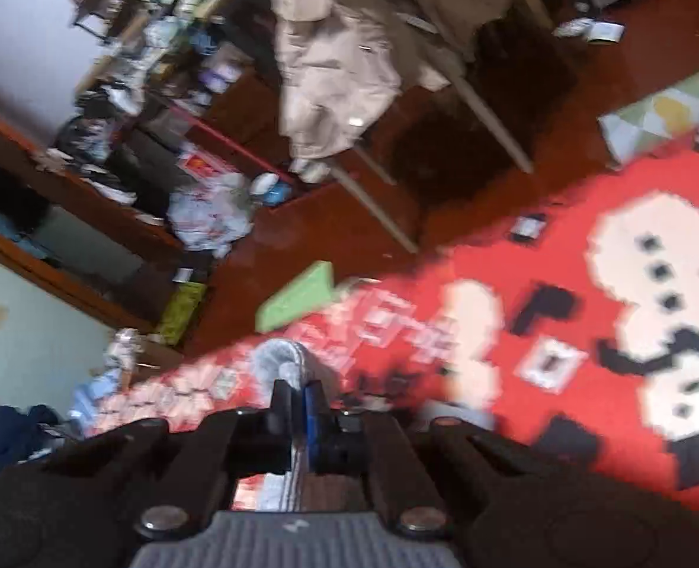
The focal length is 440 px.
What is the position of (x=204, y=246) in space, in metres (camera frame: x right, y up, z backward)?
(-0.744, 0.194, -2.170)

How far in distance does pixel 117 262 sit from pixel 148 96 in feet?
6.355

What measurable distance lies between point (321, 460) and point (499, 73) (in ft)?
4.555

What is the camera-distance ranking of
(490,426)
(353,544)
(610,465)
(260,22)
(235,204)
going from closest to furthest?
(353,544)
(610,465)
(490,426)
(260,22)
(235,204)

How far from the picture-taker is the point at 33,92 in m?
1.961

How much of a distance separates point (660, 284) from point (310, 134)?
0.748 meters

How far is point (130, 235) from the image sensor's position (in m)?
2.606

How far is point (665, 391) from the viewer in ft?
0.477

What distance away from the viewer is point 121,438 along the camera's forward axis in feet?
0.234

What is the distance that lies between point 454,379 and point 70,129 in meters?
2.618

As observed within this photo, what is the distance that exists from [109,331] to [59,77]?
1.478m

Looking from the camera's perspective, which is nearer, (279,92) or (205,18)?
(205,18)

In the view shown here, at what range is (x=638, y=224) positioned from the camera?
18.9 centimetres

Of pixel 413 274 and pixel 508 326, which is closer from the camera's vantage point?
pixel 508 326

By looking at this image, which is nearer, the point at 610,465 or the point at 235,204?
the point at 610,465

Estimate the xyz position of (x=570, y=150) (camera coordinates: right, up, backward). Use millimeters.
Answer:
(505, 295, -870)

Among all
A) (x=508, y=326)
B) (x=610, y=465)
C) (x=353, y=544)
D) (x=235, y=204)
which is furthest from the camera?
(x=235, y=204)

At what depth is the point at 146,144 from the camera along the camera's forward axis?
7.489ft

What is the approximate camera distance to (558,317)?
0.669 feet

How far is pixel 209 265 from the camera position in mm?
2046

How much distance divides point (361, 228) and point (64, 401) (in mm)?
1492

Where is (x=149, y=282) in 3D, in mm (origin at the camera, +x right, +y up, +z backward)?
(-1330, 12, -2716)

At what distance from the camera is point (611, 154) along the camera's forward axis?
30.58 inches
